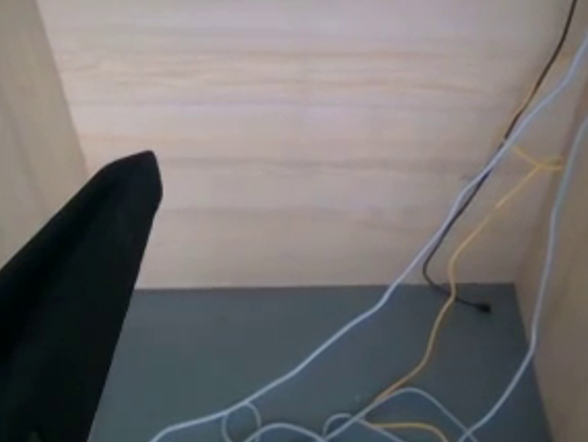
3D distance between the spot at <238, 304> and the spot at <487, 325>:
0.45 m
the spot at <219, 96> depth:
0.99 m
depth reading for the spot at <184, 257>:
1.25 m
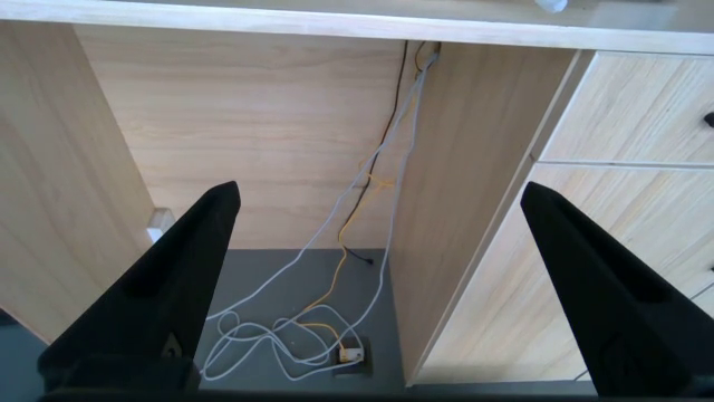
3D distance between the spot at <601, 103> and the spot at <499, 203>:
0.17 m
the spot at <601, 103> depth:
0.36 m
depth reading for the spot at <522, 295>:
0.63 m
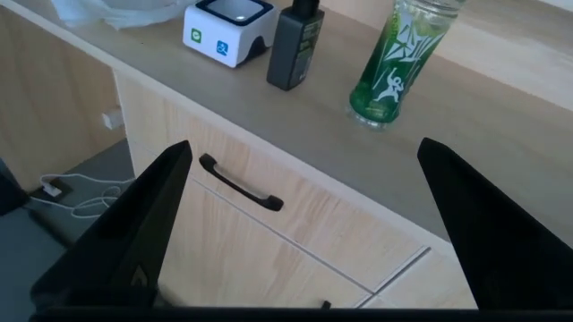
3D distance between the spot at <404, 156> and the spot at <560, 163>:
0.25 m
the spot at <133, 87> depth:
0.38 m
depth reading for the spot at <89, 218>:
1.20 m
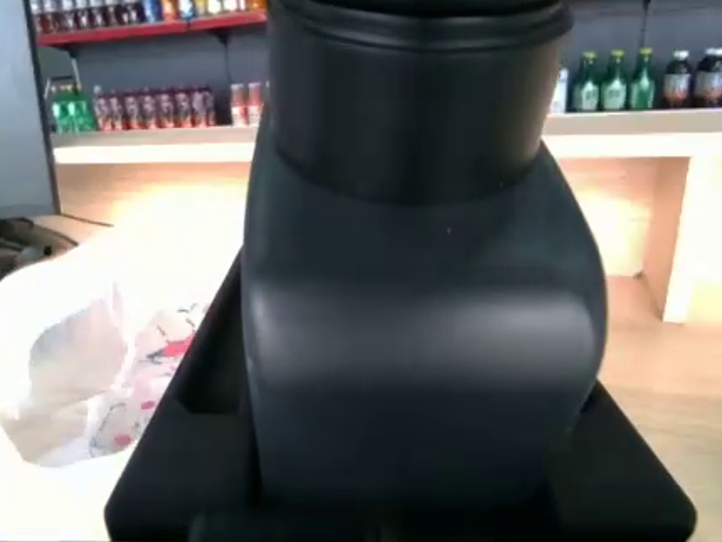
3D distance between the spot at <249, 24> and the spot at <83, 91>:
0.74 m
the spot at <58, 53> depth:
2.00 m
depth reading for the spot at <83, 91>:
2.10 m
